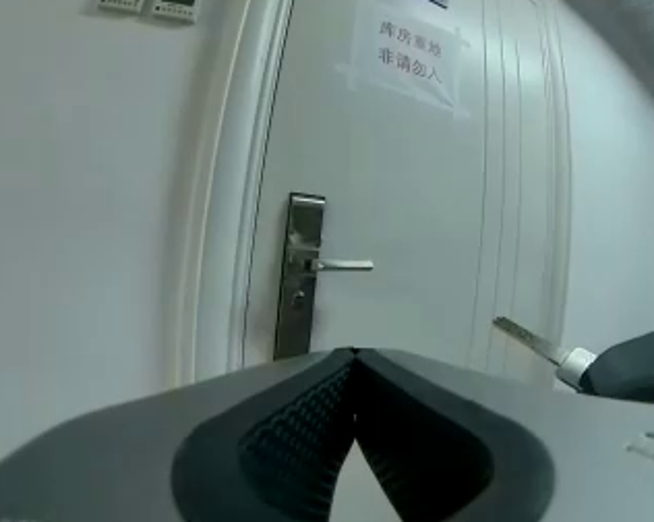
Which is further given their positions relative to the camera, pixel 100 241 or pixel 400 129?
pixel 400 129

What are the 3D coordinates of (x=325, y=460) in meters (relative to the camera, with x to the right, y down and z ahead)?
(-0.001, 0.066, 0.098)

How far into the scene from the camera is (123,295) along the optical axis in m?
0.501

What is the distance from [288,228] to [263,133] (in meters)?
0.186

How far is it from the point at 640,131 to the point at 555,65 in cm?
92.9

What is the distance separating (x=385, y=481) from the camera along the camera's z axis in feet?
0.323

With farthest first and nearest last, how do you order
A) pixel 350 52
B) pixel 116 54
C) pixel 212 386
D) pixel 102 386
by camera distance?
1. pixel 350 52
2. pixel 102 386
3. pixel 116 54
4. pixel 212 386

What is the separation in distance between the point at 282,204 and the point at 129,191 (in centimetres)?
27.2

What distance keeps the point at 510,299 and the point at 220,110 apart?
87.2 centimetres

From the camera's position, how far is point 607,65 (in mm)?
972

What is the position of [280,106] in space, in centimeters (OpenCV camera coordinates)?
(-9.4, -29.4, 55.1)

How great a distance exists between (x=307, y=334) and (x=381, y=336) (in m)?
0.174

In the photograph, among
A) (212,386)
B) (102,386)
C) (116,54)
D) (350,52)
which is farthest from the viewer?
(350,52)

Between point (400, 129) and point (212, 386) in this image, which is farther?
point (400, 129)

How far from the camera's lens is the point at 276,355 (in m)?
0.608

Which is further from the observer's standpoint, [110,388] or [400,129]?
[400,129]

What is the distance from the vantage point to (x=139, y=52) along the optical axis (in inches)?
17.47

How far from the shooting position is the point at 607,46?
97.7cm

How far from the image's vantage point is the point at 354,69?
1.926 feet

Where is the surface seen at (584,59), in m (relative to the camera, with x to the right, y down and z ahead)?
(1.093, -0.813, 0.887)

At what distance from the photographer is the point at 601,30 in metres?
0.958

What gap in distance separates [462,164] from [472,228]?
167 millimetres

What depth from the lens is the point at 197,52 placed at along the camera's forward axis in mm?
476
